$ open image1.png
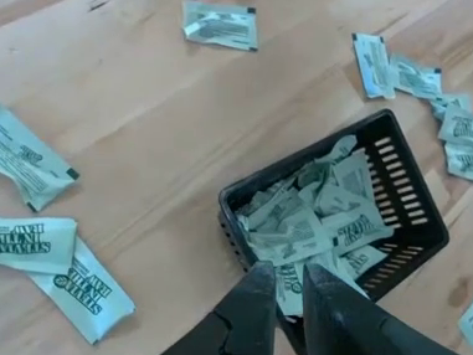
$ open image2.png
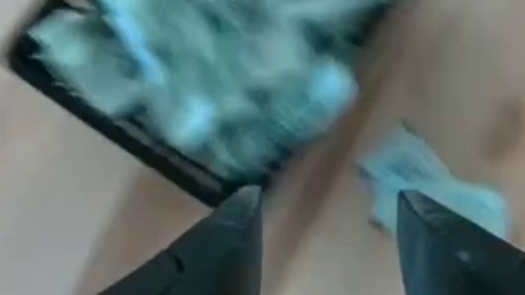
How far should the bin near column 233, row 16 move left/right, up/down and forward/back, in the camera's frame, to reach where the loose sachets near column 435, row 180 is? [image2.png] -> right by 9.1 cm, down by 6.6 cm, forward by 6.7 cm
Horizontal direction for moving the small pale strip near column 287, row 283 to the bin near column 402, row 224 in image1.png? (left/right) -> right
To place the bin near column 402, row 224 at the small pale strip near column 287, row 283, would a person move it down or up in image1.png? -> down
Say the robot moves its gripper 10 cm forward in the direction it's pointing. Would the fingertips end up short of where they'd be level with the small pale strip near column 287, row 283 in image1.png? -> yes
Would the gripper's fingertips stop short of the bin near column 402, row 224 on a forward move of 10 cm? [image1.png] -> yes
